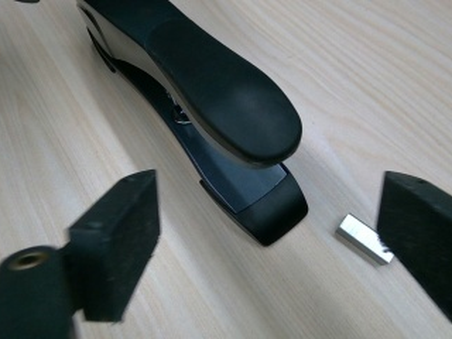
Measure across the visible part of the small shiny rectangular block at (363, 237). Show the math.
True span ≈ 3.4 cm
Endpoints: (342, 222), (391, 257)
Span in the image = sqrt((391 - 342)^2 + (257 - 222)^2) = 60 px
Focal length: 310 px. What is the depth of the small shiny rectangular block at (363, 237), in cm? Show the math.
Distance from the camera = focal length * true span / span in the image = 310 * 3.4 / 60 = 17.6 cm
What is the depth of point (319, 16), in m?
0.268
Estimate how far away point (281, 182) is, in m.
0.195
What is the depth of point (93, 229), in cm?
6.4
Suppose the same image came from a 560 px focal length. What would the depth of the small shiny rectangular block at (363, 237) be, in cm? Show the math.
Distance from the camera = focal length * true span / span in the image = 560 * 3.4 / 60 = 31.7 cm
